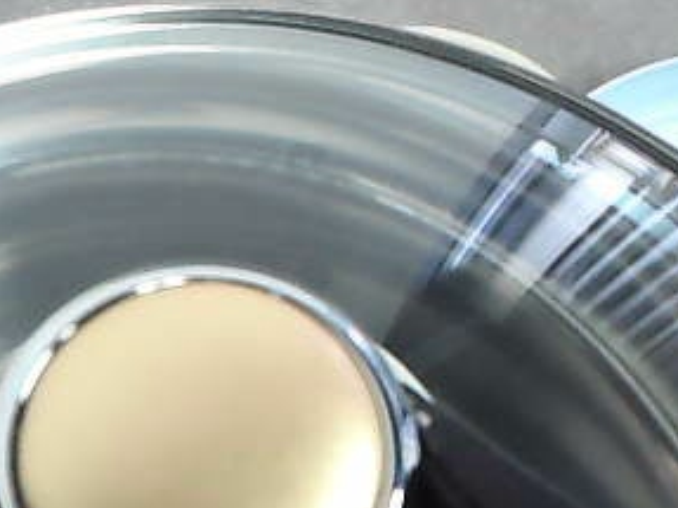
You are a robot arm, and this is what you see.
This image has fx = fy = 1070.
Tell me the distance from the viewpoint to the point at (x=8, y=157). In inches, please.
~6.8 in
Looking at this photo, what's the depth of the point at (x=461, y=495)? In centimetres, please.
~10.4 cm
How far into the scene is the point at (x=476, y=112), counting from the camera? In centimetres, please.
~17.4 cm
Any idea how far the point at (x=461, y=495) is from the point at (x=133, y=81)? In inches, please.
~3.9 in
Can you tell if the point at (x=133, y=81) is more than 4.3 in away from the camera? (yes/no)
Yes
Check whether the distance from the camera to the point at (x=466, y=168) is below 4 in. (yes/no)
No
